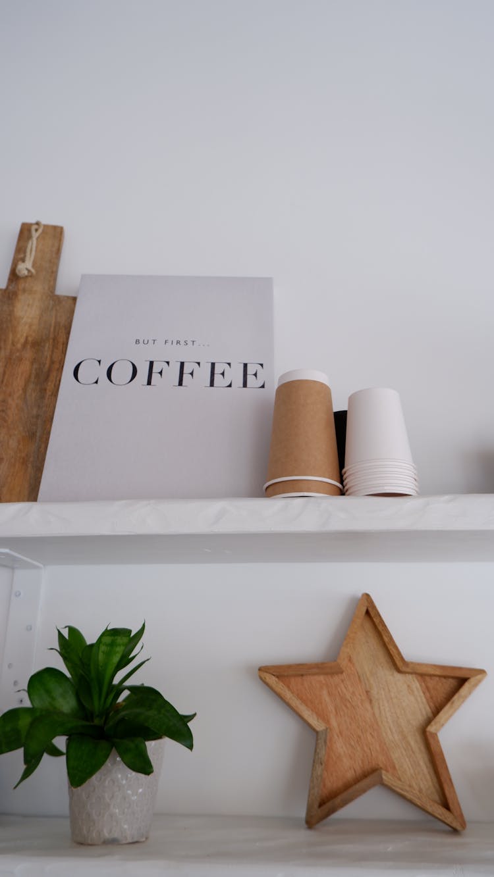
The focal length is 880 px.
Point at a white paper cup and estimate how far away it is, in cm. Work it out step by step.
Pixel: (375, 427)
Edges: (373, 387), (378, 458)
Size in the image = √((378 − 373)² + (458 − 387)²) = 71 px
Actual size ≈ 8.2 cm
Distance from the camera = focal length × actual size ÷ size in the image = 880 × 8.2 ÷ 71 = 101.6 cm
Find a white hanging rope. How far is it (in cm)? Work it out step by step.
Pixel: (29, 252)
Edges: (22, 276), (39, 222)
Size in the image = √((39 − 22)² + (276 − 222)²) = 57 px
Actual size ≈ 8.2 cm
Distance from the camera = focal length × actual size ÷ size in the image = 880 × 8.2 ÷ 57 = 126.6 cm
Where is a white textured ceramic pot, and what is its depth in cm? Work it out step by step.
Pixel: (116, 802)
Edges: (76, 842), (163, 745)
Size in the image = √((163 − 76)² + (842 − 745)²) = 130 px
Actual size ≈ 13.0 cm
Distance from the camera = focal length × actual size ÷ size in the image = 880 × 13.0 ÷ 130 = 88.0 cm
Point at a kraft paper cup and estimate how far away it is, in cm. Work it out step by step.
Pixel: (303, 439)
Edges: (303, 369), (303, 495)
Size in the image = 495 − 369 = 126 px
Actual size ≈ 14.4 cm
Distance from the camera = focal length × actual size ÷ size in the image = 880 × 14.4 ÷ 126 = 100.6 cm
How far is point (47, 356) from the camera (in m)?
1.210
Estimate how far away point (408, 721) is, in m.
1.025
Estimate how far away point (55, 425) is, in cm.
113.2
